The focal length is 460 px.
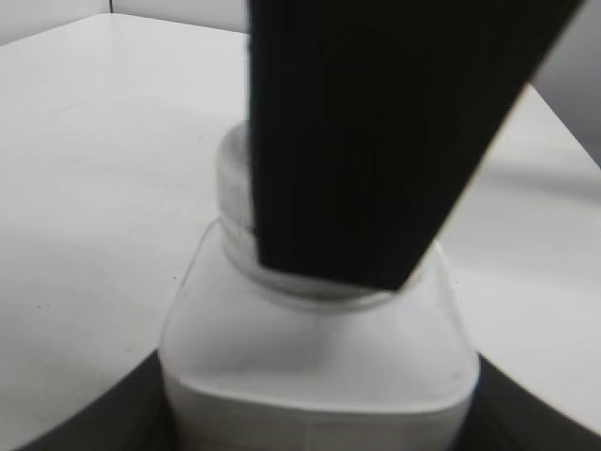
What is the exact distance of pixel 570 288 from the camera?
23.5cm

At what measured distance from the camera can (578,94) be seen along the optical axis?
20.53 inches

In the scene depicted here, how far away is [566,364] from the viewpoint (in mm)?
195

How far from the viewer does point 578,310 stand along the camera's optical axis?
223 millimetres

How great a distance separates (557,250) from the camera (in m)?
0.262

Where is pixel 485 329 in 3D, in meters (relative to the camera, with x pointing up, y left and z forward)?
(-0.051, -0.080, 0.204)

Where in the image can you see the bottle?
(319, 358)

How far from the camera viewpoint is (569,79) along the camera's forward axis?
1.692 feet

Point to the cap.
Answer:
(235, 178)

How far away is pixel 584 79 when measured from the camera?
513 millimetres

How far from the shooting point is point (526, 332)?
8.11 inches

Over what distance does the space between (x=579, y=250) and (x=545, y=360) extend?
99 mm

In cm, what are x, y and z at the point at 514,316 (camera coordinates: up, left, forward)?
(-4.7, -9.7, 21.3)

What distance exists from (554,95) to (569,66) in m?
0.033
